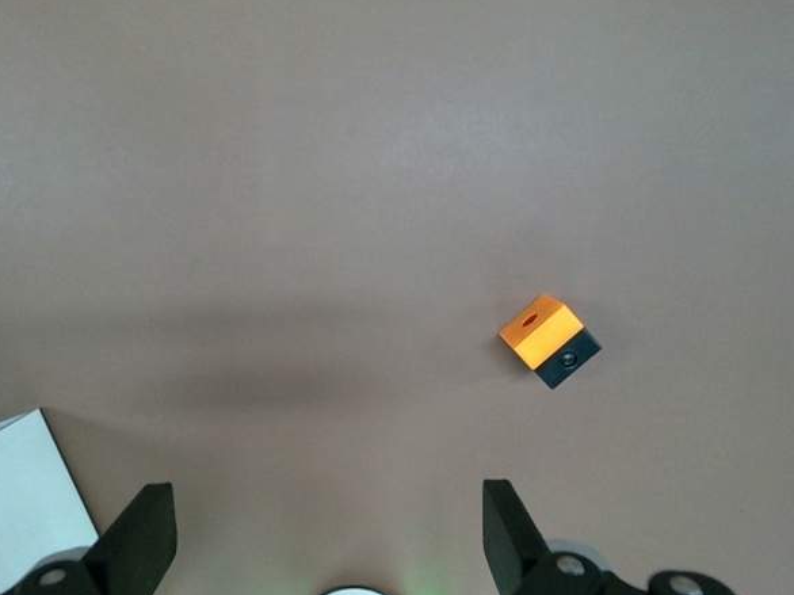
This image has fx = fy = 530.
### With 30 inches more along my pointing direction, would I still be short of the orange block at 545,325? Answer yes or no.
no

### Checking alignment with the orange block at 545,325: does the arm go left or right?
right

